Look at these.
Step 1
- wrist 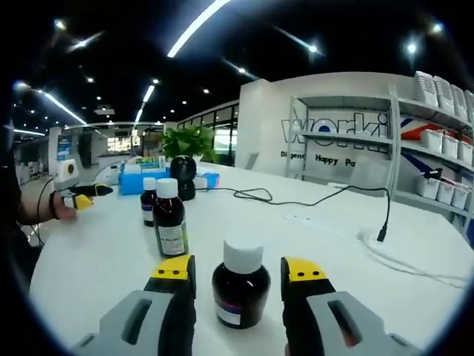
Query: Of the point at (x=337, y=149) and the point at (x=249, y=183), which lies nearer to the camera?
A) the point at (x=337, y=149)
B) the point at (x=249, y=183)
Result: B
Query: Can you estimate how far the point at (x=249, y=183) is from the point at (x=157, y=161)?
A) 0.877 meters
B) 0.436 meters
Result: B
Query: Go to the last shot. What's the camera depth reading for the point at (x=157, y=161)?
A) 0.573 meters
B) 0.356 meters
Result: A
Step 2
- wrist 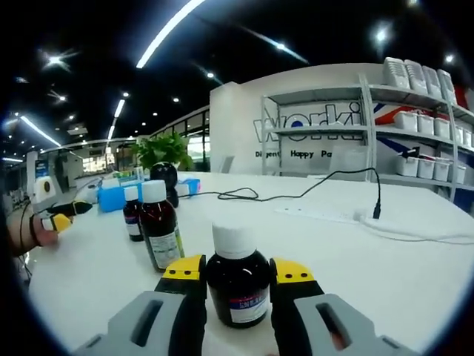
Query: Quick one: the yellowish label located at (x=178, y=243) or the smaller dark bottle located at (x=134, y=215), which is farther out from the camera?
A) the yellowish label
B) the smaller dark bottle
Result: B
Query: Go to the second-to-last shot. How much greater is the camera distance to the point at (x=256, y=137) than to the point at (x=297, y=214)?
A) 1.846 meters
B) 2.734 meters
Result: B
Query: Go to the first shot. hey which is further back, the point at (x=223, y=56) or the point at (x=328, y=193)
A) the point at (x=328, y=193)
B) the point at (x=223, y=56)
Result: B
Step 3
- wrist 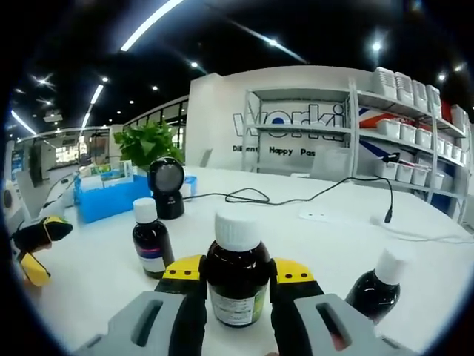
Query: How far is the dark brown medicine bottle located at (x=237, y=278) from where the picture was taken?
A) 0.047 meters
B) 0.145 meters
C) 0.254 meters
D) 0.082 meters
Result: D
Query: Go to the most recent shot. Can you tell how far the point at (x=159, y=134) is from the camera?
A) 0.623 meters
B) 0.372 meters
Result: A
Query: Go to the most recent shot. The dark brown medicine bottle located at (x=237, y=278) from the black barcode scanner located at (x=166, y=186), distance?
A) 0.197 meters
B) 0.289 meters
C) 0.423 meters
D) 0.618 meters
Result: B
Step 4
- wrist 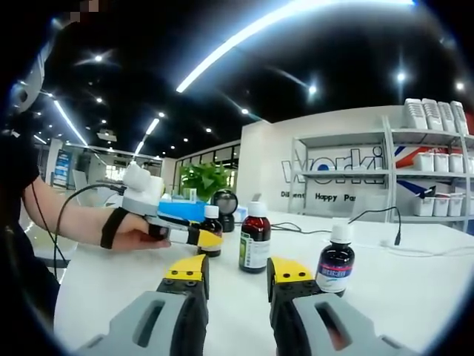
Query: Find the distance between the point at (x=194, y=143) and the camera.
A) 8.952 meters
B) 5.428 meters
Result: B
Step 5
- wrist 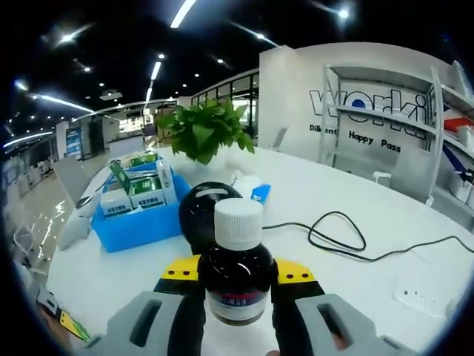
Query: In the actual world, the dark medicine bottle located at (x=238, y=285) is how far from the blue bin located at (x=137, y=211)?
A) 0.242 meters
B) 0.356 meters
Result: A
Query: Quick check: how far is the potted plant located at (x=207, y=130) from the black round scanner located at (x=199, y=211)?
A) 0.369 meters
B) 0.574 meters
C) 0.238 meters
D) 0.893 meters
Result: A
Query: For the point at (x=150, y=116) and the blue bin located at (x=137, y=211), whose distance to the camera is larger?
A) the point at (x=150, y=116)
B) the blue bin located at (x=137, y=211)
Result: A
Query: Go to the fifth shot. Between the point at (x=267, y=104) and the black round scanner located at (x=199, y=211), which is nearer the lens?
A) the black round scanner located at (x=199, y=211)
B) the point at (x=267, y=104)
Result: A
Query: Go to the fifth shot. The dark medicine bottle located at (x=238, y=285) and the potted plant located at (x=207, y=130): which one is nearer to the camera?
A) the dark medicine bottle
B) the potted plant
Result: A
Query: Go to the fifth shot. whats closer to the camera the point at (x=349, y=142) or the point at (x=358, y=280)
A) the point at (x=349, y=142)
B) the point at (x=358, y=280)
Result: B
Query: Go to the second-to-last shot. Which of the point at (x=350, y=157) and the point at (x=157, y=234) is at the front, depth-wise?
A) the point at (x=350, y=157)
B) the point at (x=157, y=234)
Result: B
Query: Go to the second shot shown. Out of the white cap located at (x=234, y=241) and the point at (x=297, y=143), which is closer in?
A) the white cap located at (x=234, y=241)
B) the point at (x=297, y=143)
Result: A
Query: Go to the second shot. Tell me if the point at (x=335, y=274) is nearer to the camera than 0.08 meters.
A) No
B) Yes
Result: A
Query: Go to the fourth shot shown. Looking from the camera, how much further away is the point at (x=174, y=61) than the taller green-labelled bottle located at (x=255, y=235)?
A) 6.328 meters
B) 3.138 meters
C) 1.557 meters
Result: C
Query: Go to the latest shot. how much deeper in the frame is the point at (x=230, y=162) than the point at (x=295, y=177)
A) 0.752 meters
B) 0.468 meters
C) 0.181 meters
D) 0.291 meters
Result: C
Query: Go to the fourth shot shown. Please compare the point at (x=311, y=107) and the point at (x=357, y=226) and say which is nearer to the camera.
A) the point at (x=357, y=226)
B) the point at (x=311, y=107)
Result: A
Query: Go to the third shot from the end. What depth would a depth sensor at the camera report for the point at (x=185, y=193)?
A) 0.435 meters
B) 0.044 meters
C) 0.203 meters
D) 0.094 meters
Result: A
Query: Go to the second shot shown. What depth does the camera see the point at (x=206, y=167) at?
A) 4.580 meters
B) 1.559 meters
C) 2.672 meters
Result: A
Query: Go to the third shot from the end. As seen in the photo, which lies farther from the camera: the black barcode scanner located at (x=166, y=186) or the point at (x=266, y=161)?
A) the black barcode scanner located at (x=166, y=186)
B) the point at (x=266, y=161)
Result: B
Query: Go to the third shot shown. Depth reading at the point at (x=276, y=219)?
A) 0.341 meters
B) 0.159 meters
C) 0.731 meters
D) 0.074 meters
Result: A
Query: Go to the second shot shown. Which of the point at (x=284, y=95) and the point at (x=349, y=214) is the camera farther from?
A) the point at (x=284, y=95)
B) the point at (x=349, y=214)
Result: A
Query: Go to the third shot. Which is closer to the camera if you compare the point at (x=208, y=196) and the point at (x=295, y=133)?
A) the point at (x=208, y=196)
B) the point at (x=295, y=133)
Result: A
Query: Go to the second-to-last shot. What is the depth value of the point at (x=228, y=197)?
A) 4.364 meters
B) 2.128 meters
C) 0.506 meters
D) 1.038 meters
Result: C
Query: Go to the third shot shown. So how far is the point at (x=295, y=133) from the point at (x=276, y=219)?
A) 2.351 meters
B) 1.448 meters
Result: A
